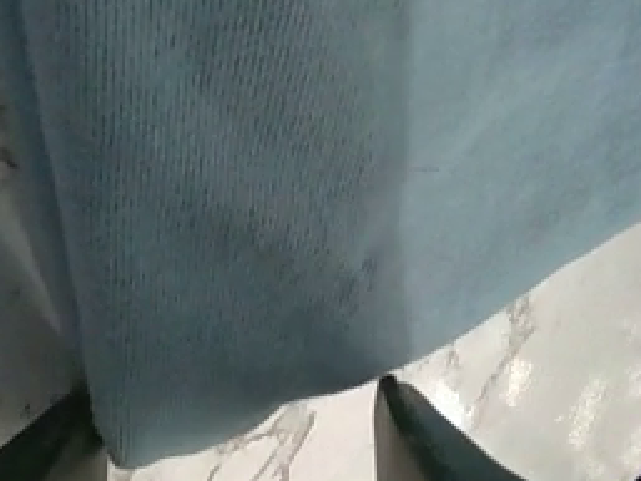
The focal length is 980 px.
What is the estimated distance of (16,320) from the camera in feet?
0.412

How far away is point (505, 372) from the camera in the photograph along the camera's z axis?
0.262 metres

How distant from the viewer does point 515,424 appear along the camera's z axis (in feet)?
0.973

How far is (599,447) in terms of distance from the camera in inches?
15.12

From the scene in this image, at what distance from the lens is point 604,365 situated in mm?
319

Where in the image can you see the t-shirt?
(430,1)

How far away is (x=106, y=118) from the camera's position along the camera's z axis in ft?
0.295

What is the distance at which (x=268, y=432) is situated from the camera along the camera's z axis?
0.193 metres

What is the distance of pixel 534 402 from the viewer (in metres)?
0.295
